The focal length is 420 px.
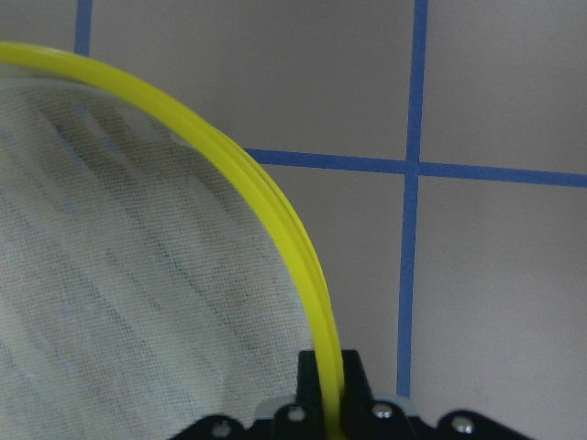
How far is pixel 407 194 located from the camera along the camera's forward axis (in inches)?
11.99

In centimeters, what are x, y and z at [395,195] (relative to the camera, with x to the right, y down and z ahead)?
(6.9, -1.5, 30.4)

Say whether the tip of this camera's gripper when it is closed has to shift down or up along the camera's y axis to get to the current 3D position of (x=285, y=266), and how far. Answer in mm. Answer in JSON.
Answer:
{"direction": "up", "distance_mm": 42}

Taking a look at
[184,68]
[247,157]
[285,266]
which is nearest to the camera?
[247,157]

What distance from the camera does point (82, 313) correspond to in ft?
0.559

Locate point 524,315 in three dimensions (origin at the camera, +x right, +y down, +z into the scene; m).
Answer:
(0.165, 0.072, 0.310)

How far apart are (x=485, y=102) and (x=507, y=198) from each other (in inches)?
2.86

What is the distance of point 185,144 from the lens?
0.160m

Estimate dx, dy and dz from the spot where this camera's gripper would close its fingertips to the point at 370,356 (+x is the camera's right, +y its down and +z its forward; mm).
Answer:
(39, 38, 140)

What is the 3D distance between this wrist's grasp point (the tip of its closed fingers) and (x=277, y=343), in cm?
2.3

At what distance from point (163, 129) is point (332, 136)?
0.162m

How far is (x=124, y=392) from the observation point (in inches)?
6.79

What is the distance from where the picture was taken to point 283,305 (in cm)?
16.0

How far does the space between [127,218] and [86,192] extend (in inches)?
0.75

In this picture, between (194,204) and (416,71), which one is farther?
(416,71)

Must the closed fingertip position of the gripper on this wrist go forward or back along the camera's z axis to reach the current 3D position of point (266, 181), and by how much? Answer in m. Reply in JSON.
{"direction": "back", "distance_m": 0.027}

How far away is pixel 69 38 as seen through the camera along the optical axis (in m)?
0.289

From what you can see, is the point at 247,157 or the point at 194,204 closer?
the point at 247,157

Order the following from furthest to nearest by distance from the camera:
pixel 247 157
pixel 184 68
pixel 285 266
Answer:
pixel 184 68
pixel 285 266
pixel 247 157

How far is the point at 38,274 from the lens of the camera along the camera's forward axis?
0.169 meters

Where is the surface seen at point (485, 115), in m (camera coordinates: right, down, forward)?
(0.137, -0.075, 0.310)

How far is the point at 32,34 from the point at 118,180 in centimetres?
19.8

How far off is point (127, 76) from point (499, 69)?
279 millimetres

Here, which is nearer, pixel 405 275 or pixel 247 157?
pixel 247 157

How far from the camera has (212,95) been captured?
0.969ft

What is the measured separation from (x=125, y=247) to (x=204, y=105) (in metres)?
0.156

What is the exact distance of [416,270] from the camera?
0.304 m
